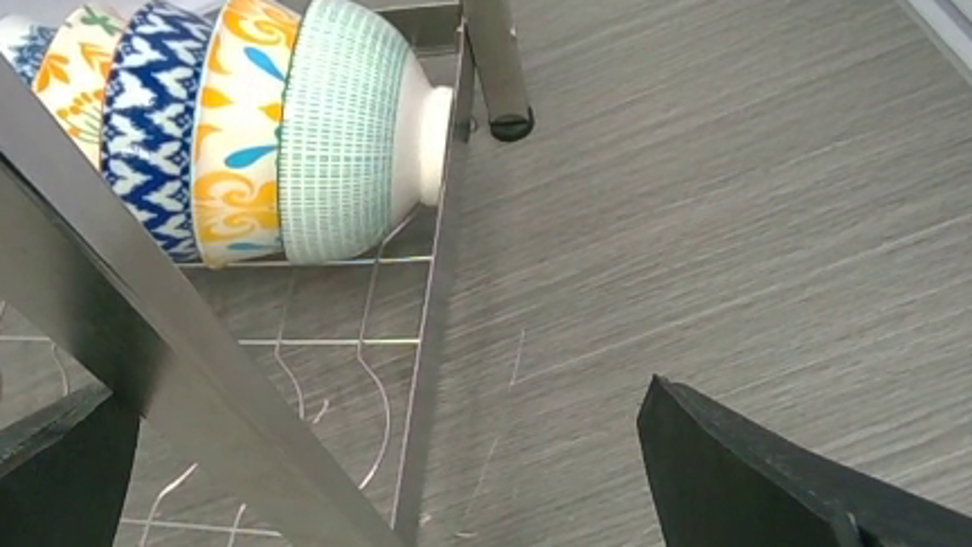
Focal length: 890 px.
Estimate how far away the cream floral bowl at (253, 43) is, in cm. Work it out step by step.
True span: about 3.0 cm
Edges: (197, 122), (278, 128)
Span in the image = sqrt((278 - 197)^2 + (128 - 122)^2) = 81 px
Depth = focal length * true span / span in the image = 890 * 3.0 / 81 = 33.0 cm
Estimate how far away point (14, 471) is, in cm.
10.5
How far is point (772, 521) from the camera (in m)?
0.099
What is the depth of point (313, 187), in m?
0.330
